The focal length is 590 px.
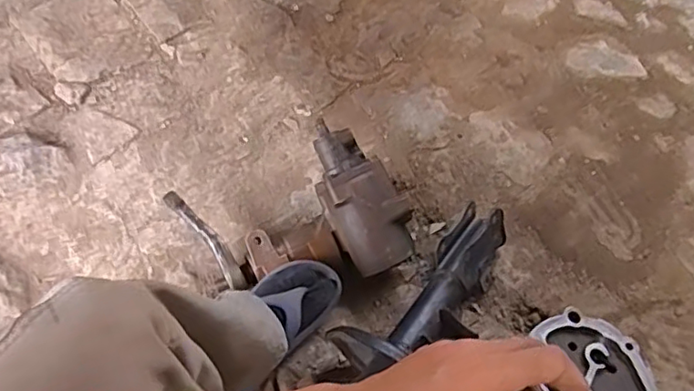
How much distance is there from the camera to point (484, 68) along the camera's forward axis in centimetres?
115.3

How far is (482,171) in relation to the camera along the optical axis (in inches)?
40.05

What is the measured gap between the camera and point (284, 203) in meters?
0.97

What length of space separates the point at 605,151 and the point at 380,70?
0.44 metres

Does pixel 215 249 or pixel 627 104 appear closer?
pixel 215 249

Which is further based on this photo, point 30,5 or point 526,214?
point 30,5

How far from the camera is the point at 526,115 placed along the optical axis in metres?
1.09

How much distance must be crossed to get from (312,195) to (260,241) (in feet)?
0.49

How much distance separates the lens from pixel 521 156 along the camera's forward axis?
103.5 cm

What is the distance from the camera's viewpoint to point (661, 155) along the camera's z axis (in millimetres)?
1057

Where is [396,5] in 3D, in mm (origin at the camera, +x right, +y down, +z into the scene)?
(104, -403, 1252)

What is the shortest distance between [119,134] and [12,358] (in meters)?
0.77

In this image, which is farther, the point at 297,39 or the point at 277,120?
the point at 297,39

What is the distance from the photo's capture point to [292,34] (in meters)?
1.19

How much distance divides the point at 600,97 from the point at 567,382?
3.018 ft

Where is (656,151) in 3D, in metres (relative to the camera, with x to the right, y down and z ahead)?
(0.558, -0.079, 1.060)

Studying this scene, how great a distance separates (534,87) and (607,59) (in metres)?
0.18

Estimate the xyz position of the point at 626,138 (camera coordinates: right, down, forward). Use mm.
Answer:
(511, -105, 1076)

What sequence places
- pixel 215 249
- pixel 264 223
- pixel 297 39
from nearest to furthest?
pixel 215 249 < pixel 264 223 < pixel 297 39

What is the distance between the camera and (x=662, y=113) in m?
1.11

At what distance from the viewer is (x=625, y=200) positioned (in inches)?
39.38

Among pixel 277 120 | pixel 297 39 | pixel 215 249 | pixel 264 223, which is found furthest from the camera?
pixel 297 39

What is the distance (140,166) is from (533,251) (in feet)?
2.15
